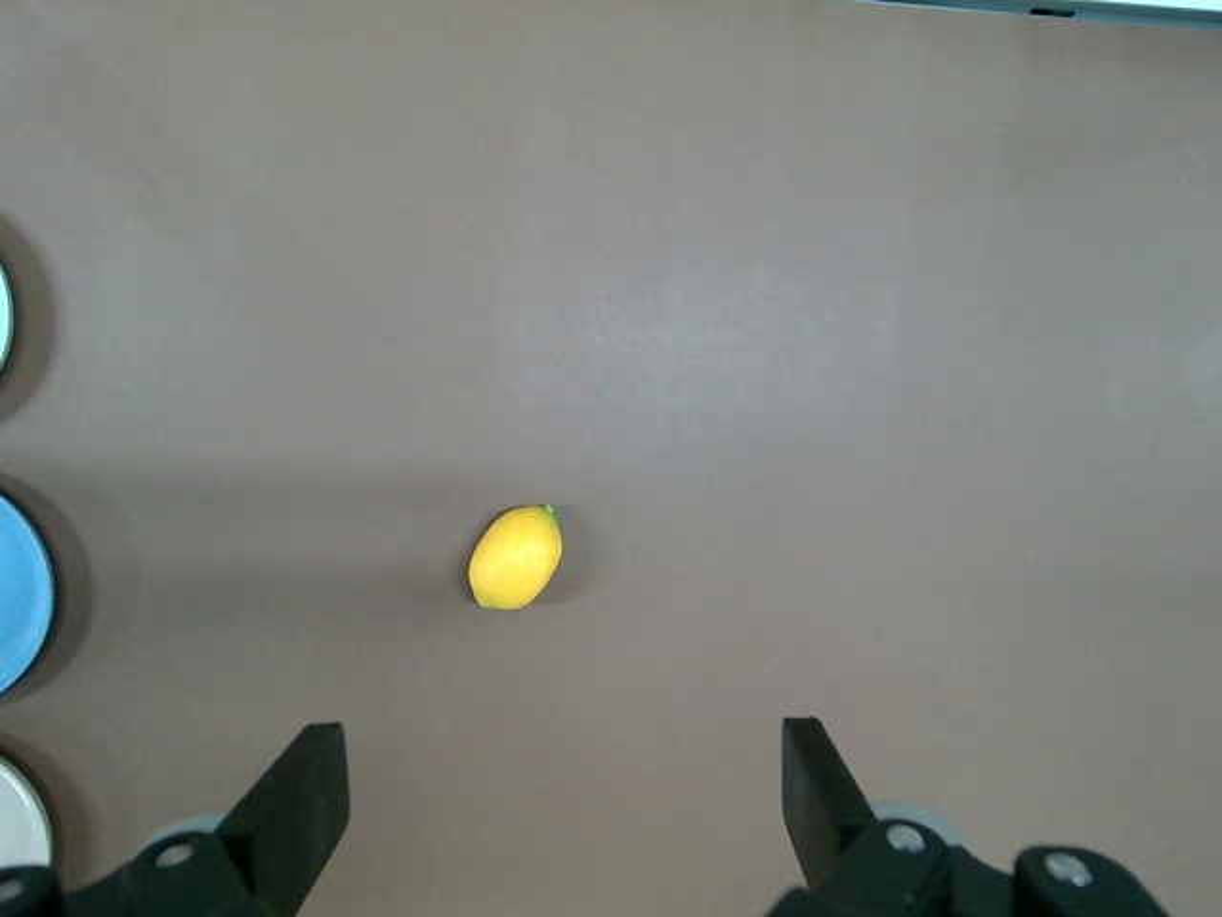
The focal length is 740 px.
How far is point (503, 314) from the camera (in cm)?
60.0
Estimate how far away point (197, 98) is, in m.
0.572
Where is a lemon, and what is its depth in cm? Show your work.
Location: (516, 558)
Opposite edges: (483, 606), (550, 506)
Size in the image = √((550 - 483)² + (606 - 506)²) = 120 px
Actual size ≈ 9.2 cm
Depth = focal length × actual size / size in the image = 740 × 9.2 / 120 = 56.7 cm
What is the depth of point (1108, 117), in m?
0.614
